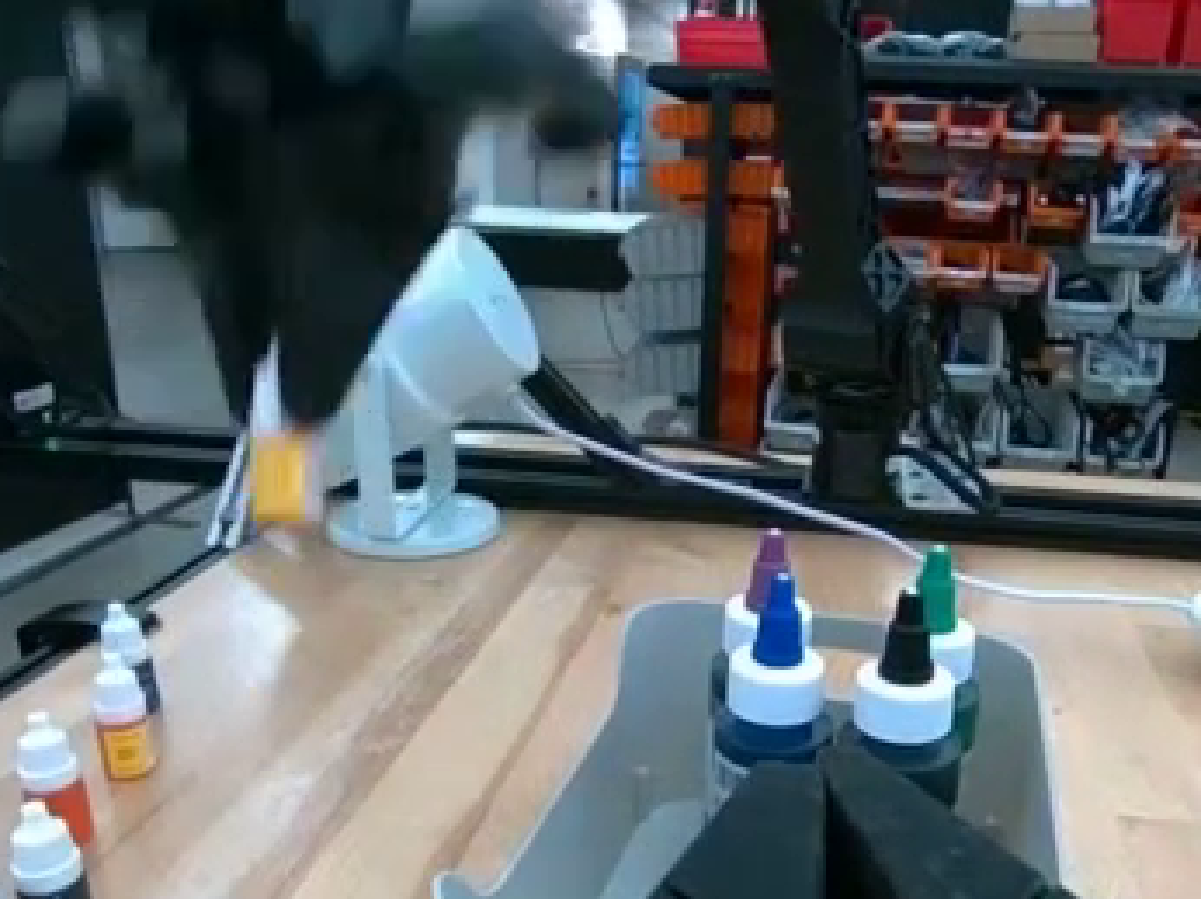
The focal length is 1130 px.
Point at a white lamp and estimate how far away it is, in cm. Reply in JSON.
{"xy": [449, 362], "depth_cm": 62.1}
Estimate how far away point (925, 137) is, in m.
2.011
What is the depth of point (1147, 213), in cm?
199.9
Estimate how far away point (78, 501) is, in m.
2.985
